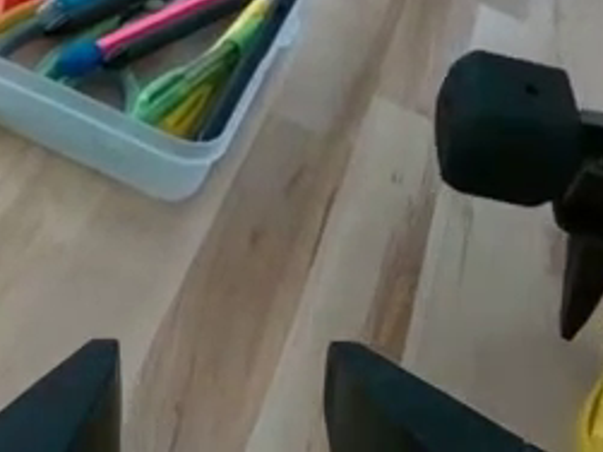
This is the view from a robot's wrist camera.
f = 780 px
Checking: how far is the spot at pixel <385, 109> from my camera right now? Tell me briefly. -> About 41.4 centimeters from the camera.
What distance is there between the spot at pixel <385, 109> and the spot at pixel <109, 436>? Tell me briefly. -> Best guess: 34.3 centimeters.
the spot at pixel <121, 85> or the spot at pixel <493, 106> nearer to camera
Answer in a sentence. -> The spot at pixel <493, 106> is nearer the lens.
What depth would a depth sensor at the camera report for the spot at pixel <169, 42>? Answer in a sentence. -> Its depth is about 36.7 centimeters.
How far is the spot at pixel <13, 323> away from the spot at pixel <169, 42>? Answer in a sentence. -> That's roughly 17.0 centimeters.
